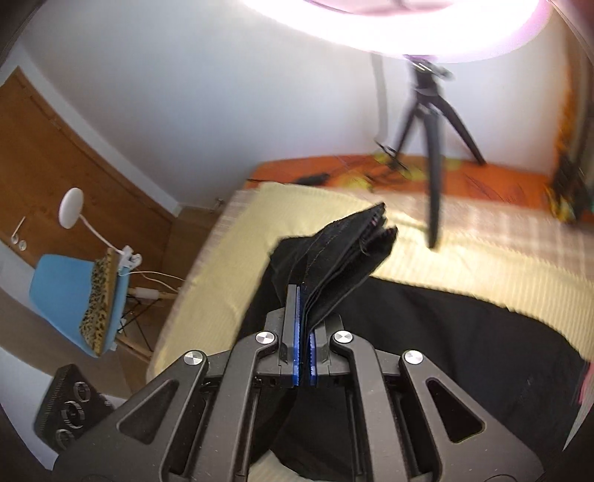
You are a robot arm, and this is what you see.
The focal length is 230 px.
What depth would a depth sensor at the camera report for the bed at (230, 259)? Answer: About 41.1 centimetres from the camera.
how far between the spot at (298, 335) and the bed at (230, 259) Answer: Estimated: 35.2 centimetres.
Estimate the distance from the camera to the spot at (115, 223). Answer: Looks like 110.9 centimetres.
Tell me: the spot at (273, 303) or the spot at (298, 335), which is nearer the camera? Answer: Pretty sure it's the spot at (298, 335).
